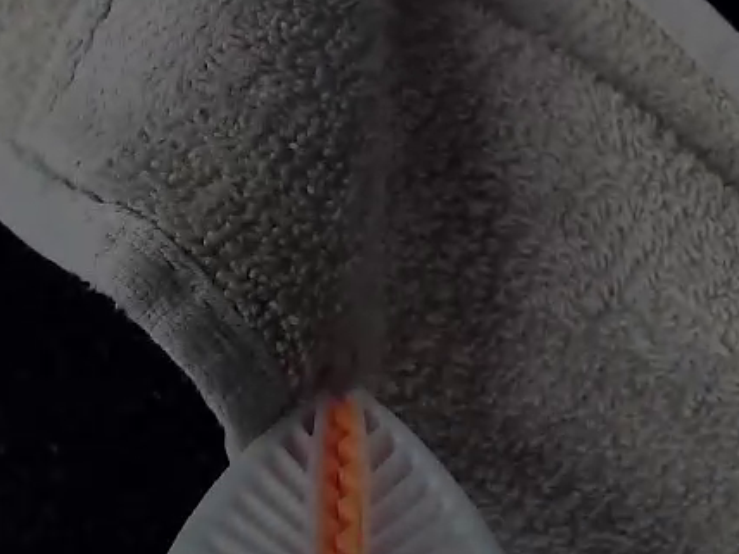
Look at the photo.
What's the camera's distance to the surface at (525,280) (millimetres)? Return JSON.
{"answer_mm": 153}
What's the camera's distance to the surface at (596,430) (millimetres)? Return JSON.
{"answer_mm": 152}
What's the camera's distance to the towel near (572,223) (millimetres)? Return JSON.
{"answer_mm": 152}
